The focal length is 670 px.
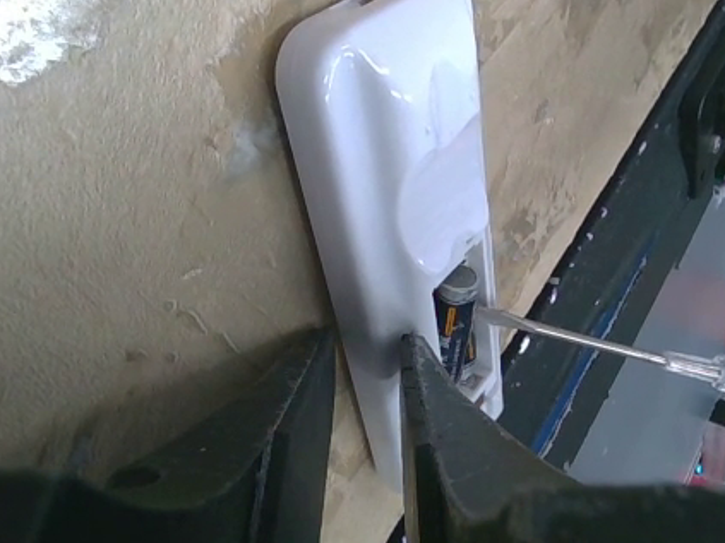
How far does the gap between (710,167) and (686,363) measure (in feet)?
0.781

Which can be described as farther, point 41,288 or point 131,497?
point 41,288

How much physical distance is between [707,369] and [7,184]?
160 mm

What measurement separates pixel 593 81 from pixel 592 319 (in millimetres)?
109

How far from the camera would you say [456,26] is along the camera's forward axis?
4.94 inches

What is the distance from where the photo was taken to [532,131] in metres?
0.206

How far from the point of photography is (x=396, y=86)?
4.59 inches

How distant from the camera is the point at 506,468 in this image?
7.7 centimetres

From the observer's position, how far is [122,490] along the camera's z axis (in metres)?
0.070

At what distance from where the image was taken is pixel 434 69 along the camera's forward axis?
4.83 inches

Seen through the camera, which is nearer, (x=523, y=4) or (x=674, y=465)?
(x=523, y=4)

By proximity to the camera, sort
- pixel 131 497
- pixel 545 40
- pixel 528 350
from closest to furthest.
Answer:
pixel 131 497, pixel 545 40, pixel 528 350

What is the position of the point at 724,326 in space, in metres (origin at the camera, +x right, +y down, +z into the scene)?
(0.337, 0.051, 0.604)

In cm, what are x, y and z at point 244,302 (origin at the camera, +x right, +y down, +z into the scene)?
(-2.3, 0.6, 13.1)

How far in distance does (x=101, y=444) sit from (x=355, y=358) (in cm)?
5.6

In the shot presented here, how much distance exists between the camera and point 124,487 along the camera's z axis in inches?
2.79

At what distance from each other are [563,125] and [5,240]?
0.180 m

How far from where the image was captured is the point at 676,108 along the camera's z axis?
0.313 metres

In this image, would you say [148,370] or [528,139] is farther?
[528,139]

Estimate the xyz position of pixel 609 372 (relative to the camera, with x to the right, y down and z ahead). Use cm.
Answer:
(12.2, 5.0, 32.7)

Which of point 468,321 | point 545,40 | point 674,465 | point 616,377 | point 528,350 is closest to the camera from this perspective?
point 468,321

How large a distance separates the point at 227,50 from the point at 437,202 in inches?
2.00

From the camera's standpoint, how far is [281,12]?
0.382 ft
